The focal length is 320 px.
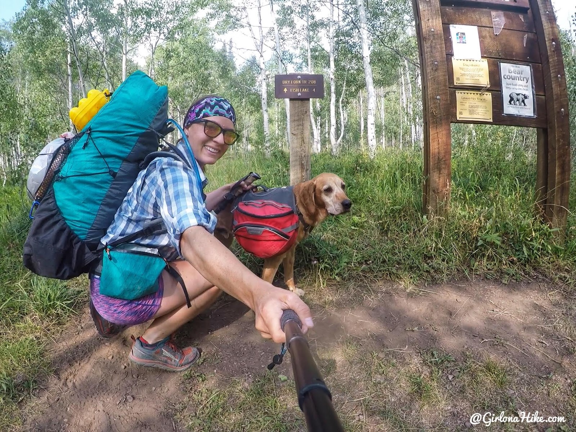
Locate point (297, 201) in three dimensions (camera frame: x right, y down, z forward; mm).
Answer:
(87, -129, 2900)

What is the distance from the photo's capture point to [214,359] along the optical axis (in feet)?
7.39

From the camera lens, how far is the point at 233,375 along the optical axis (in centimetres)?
212

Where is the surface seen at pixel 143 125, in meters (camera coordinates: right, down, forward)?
(-0.74, -0.46, 1.62)

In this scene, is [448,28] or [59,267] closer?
[59,267]

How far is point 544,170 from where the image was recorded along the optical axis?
3.27 m

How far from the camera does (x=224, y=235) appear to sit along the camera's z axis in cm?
286

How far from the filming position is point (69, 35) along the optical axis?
760 inches

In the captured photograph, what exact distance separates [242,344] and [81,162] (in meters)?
1.61

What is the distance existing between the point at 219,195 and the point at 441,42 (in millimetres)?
2484

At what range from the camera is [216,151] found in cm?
219

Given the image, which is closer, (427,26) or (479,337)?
(479,337)

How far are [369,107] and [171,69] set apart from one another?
57.1 feet

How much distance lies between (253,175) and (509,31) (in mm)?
2848

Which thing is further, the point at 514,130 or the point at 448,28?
the point at 514,130

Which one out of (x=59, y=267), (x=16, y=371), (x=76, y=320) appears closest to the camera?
(x=59, y=267)

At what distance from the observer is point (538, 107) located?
312cm

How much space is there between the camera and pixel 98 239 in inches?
66.0

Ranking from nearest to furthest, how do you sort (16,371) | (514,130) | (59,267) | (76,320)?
(59,267)
(16,371)
(76,320)
(514,130)

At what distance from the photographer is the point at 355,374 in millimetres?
2072

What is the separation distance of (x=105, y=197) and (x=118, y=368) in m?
1.30

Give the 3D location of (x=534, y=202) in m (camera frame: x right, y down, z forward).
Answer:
(2.49, -0.13, 3.22)

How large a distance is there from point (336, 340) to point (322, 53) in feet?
93.7
